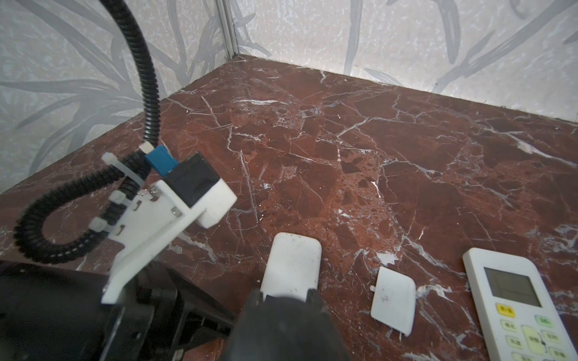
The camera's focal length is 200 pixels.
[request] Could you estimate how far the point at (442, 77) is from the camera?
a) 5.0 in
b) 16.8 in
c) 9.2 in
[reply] b
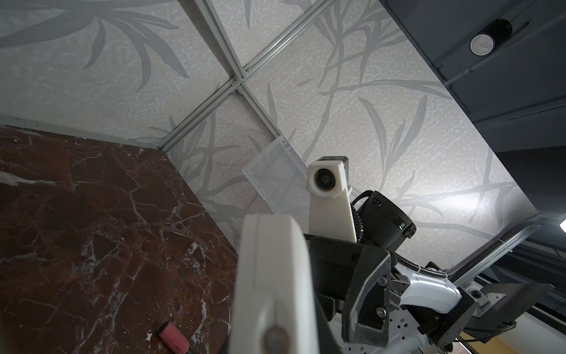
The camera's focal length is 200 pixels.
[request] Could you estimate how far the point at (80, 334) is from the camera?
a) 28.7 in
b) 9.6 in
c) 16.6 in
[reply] b
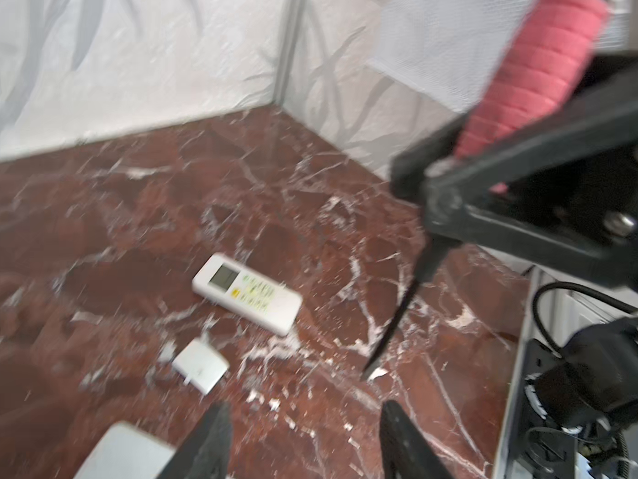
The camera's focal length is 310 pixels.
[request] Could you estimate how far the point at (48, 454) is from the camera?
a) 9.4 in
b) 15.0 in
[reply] a
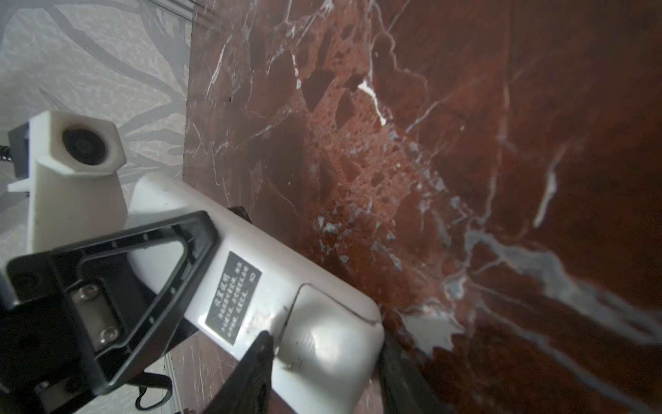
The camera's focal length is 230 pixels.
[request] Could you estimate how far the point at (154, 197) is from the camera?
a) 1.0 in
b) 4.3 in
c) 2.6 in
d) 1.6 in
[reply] b
